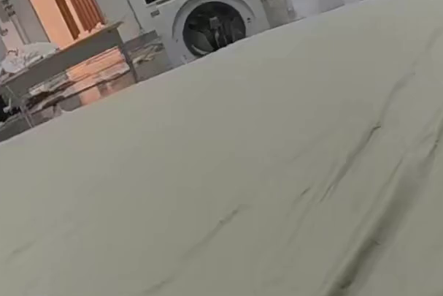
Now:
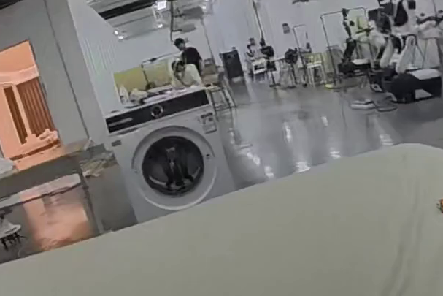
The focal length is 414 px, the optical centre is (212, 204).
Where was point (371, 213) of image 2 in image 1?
[388, 33]
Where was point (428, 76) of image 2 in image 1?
out of view
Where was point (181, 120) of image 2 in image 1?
out of view
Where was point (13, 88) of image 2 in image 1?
out of view
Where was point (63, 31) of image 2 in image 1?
out of view
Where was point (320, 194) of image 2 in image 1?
[341, 25]
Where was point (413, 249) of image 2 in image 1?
[423, 55]
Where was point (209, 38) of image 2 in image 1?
out of view
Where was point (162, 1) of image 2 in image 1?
out of view
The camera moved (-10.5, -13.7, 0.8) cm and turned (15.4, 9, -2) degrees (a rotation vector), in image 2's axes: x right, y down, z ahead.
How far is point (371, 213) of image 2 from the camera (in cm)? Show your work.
In image 1: (388, 33)
Lens distortion: too large to triangulate
Depth ≈ 85.3 cm
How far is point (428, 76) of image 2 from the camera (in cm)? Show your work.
In image 1: out of view, so can't triangulate
Depth ≈ 444.1 cm
